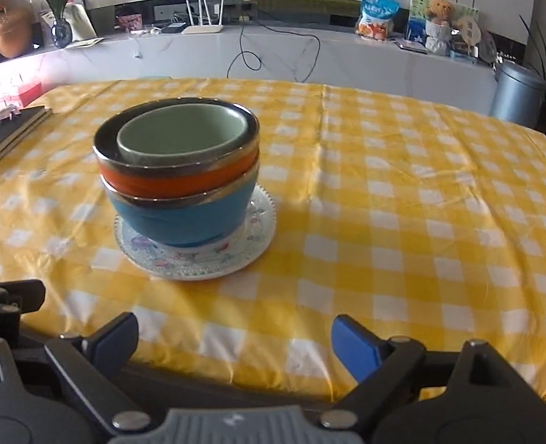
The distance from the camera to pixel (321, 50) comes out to 1.5 meters.
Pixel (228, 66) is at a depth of 1.6 meters.
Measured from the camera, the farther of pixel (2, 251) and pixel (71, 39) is pixel (71, 39).
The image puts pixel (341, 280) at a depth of 0.3 meters.
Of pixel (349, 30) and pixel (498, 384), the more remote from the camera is pixel (349, 30).
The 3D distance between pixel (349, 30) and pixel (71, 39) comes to 1.6 meters.
